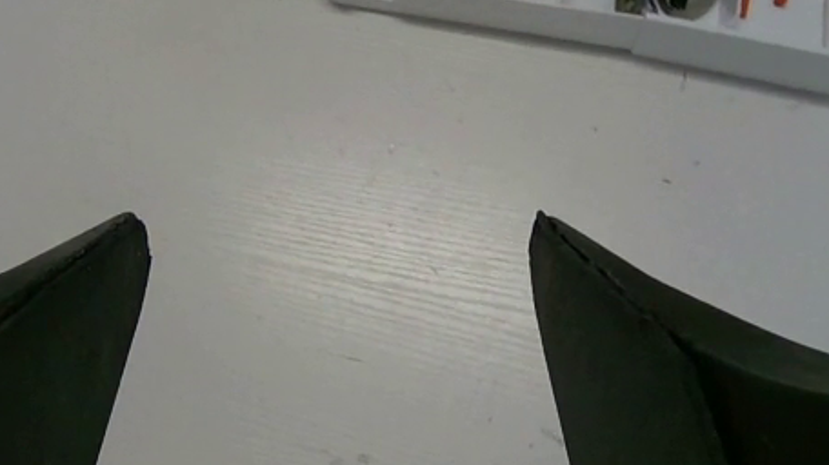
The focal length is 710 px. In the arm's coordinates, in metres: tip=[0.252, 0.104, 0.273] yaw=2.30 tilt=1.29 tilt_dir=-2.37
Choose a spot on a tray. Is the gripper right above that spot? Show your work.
Tray: at (817, 42)
Where the gripper would land: (414, 368)
Offset right in the image ≈ 0.253 m
Offset up in the image ≈ 0.192 m
Image right, in the arm's axes = (cos(yaw), sin(yaw)) = (cos(2.30), sin(2.30)) = (-0.666, 0.746)
Image up, in the arm's axes = (-sin(yaw), cos(yaw)) = (-0.746, -0.666)
Move = offset right · image right + offset up · image up = 0.253 · (-0.666, 0.746) + 0.192 · (-0.746, -0.666) = (-0.312, 0.061) m
Target = tip + move = (0.252, 0.104) + (-0.312, 0.061) = (-0.060, 0.165) m
Distance to move = √((-0.312)² + 0.061²) = 0.318 m
Lined up (within 0.02 m)? 0.318 ≥ 0.02, so no
